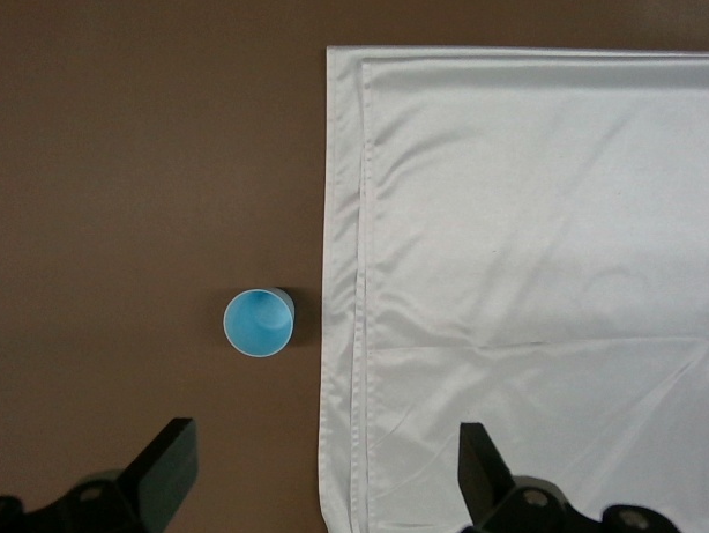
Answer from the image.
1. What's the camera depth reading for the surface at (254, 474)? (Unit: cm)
59.5
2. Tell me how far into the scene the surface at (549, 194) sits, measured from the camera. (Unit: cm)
55.3
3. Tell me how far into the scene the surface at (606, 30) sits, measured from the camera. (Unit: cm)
53.4
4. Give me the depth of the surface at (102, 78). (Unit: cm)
54.7
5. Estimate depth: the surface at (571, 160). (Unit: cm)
54.9
